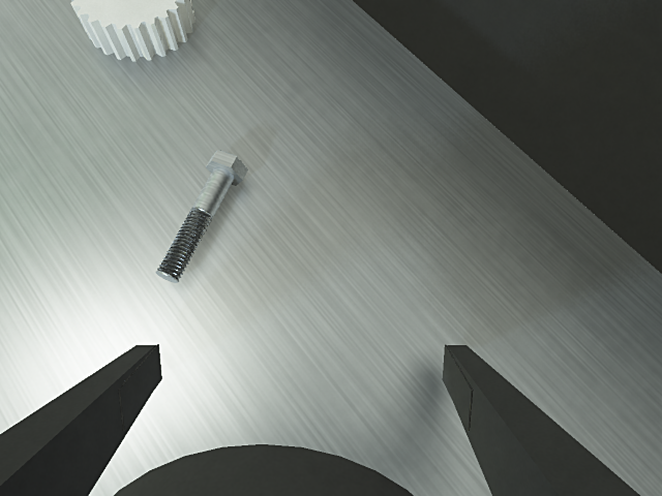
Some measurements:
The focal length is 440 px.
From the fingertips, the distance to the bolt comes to 74mm.
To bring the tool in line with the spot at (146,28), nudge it left.
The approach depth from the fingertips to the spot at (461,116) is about 86mm.
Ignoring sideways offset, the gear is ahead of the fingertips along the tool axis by 79mm.
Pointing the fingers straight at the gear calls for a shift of 83mm to the left and 135mm up.
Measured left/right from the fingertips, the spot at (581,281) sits 122mm to the right.
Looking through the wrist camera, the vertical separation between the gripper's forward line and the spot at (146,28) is 135mm up.
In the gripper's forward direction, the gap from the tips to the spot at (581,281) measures 36mm.
